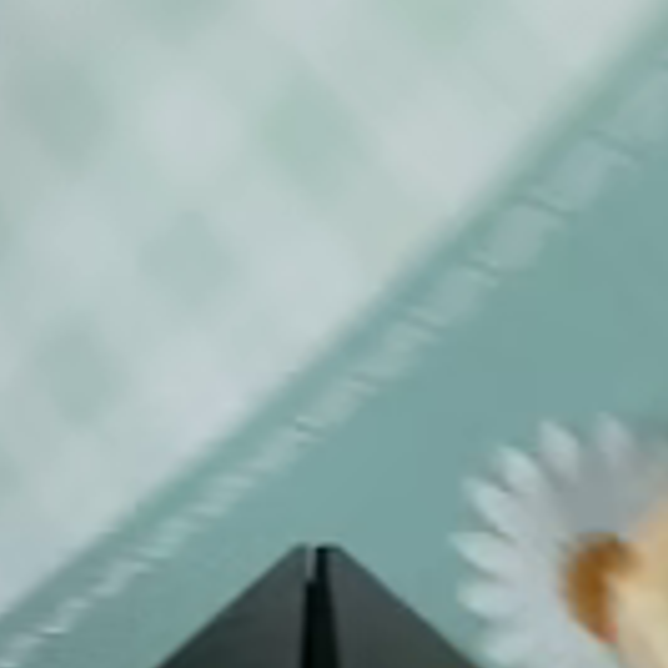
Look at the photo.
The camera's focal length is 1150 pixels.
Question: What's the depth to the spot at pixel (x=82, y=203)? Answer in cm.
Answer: 53.0

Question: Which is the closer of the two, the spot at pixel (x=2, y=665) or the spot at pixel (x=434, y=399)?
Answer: spot at pixel (x=434, y=399)

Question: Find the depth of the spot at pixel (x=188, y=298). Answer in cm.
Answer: 51.8

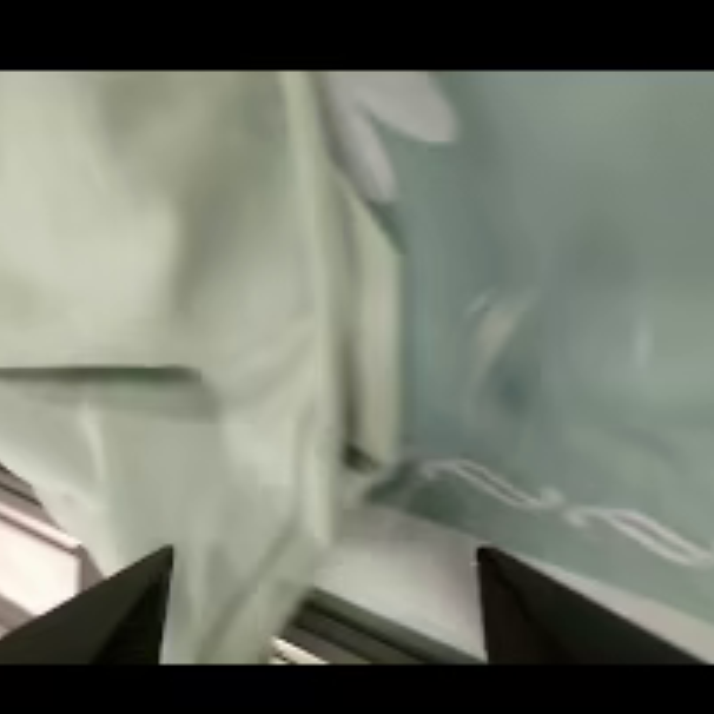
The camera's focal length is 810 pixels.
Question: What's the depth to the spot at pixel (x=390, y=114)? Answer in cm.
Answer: 15.7

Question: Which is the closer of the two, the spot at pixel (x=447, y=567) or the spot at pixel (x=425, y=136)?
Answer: spot at pixel (x=425, y=136)

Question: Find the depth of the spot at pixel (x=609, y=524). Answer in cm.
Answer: 18.2

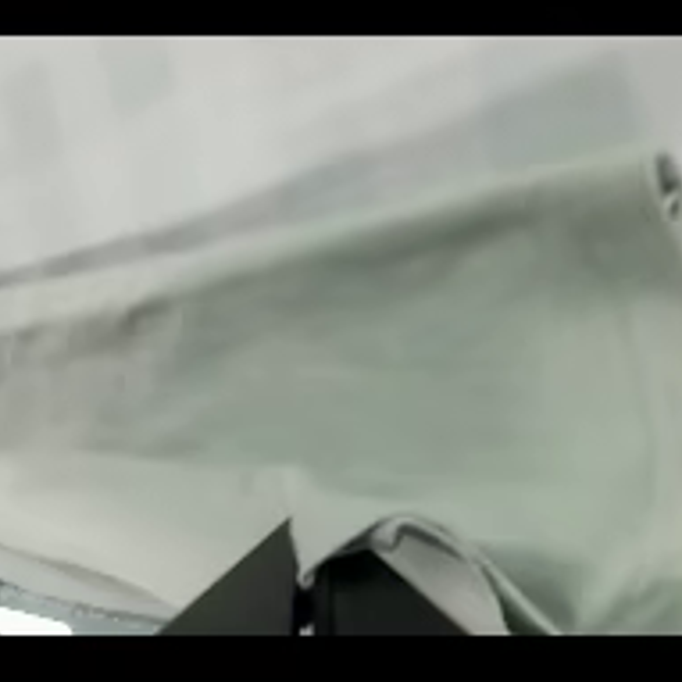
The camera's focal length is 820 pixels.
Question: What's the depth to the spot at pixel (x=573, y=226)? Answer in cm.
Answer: 22.4

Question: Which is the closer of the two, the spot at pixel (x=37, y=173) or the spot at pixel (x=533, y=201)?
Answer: spot at pixel (x=533, y=201)

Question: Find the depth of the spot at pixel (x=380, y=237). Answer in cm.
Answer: 25.7

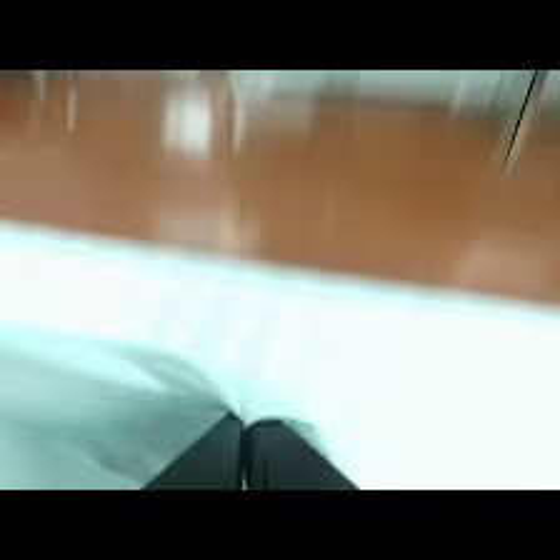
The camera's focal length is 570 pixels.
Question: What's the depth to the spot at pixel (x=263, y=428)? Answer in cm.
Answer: 17.8

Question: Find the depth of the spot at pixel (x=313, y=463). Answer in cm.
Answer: 14.8

